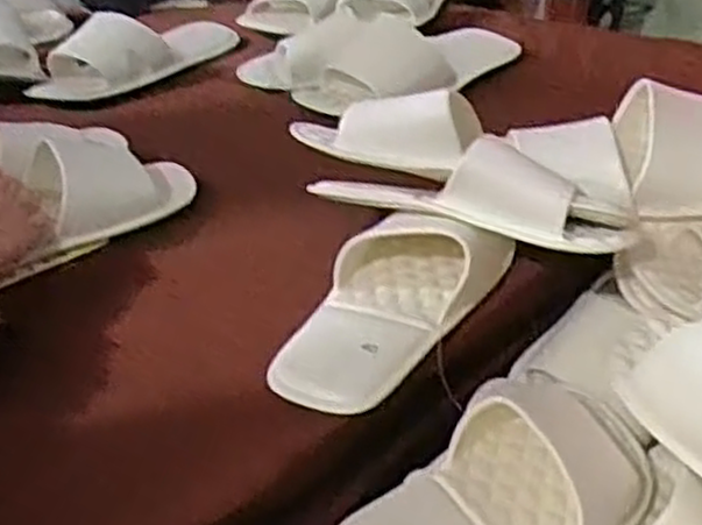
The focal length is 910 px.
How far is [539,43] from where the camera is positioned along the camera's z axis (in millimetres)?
1023

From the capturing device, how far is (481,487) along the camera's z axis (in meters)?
0.507

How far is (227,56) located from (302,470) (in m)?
0.681

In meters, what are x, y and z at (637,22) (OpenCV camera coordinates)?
(0.714, -0.598, 2.277)

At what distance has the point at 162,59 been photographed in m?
1.005

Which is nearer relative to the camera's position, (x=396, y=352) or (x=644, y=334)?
(x=396, y=352)

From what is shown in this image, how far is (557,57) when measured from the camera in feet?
3.297

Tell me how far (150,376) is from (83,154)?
0.228m

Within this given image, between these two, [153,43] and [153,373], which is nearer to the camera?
[153,373]

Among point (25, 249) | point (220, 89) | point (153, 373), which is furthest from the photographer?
point (220, 89)

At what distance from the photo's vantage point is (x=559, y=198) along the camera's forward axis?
22.64 inches

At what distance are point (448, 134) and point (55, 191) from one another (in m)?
0.297

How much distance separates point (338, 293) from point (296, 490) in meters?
0.159

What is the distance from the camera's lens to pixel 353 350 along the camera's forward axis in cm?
54.8

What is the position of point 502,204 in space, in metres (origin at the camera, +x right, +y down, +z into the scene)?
(0.097, -0.037, 0.581)

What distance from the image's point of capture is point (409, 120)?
1.945ft

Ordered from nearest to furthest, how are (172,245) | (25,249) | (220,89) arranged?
(25,249) → (172,245) → (220,89)

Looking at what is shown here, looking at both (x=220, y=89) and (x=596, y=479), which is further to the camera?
(x=220, y=89)

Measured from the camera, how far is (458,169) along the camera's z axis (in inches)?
23.20

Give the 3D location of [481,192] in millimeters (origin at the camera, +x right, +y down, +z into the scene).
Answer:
(84, -45, 584)

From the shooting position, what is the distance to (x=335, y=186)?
26.07 inches

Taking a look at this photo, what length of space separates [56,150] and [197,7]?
597 mm

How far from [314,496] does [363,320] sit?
124 millimetres
